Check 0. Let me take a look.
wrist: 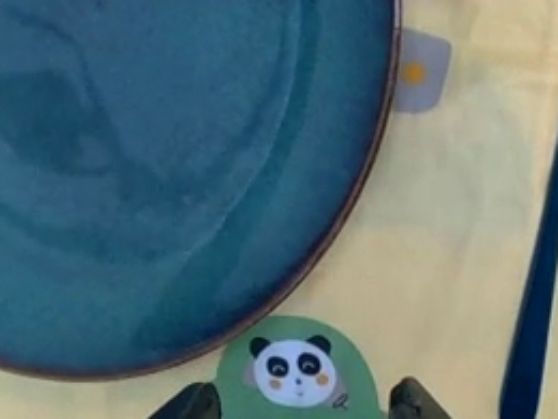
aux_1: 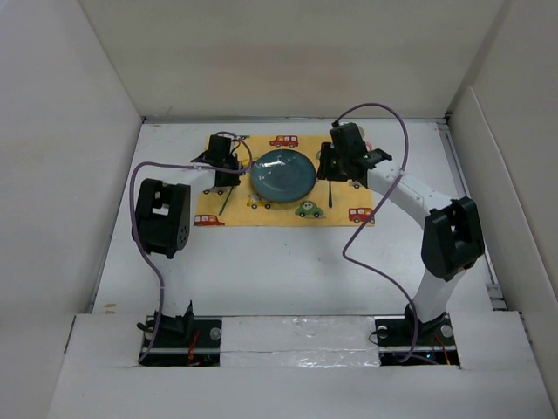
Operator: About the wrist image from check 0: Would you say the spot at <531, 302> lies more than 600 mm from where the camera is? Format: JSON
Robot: {"answer": false}
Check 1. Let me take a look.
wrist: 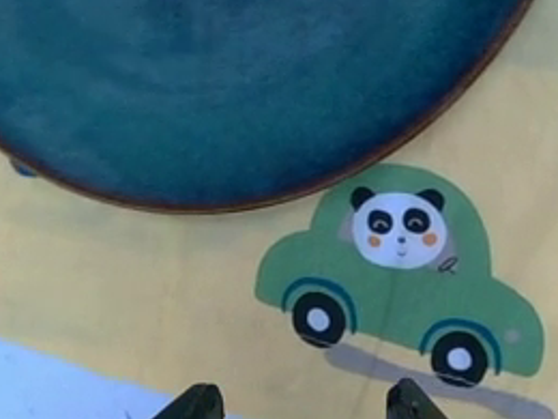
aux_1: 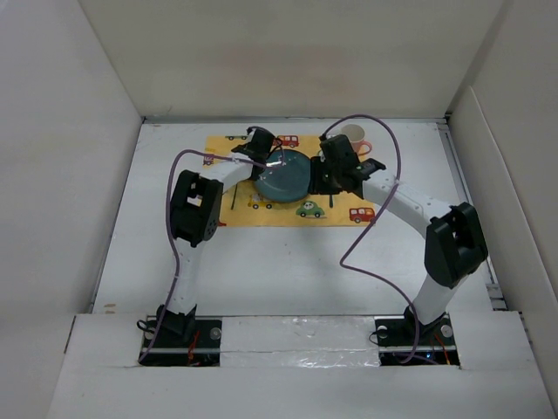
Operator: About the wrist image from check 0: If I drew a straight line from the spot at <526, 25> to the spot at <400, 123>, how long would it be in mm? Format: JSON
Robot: {"answer_mm": 46}
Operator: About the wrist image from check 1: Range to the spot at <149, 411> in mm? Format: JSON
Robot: {"answer_mm": 289}
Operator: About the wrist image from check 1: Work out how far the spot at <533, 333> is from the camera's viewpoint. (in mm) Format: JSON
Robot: {"answer_mm": 240}
